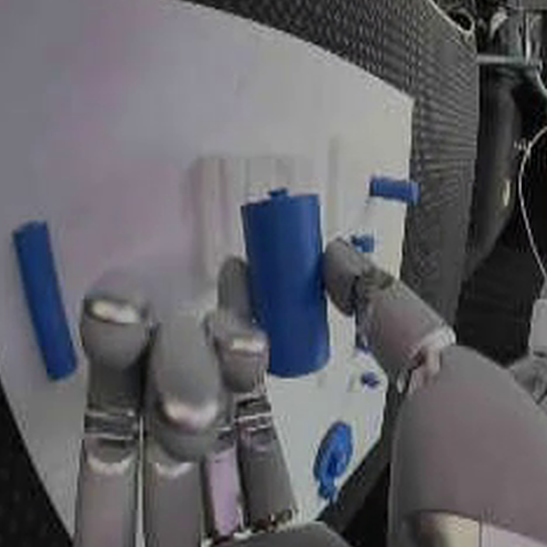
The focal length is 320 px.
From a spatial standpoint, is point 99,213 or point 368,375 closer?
point 99,213

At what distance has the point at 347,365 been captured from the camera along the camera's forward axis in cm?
30.3

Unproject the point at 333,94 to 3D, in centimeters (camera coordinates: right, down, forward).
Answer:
(4.3, -11.0, 22.5)

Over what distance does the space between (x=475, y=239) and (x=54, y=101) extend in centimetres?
142.9

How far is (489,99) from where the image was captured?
1035mm

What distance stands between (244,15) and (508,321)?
186.8cm

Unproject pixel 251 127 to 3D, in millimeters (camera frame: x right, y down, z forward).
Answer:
(-13, -69, 180)

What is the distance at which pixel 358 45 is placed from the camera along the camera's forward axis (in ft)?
0.804

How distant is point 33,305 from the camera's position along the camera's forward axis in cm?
10.0

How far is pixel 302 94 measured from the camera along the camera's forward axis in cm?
20.4

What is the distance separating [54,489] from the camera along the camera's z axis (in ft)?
0.394

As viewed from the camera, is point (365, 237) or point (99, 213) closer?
point (99, 213)

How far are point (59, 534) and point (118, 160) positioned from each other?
6.14 inches

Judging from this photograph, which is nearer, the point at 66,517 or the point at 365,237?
the point at 66,517

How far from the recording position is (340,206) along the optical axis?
0.812 ft

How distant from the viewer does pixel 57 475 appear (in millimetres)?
121

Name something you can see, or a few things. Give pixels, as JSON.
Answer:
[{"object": "upright cylinder", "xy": [286, 279]}]

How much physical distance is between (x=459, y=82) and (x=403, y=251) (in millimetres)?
299
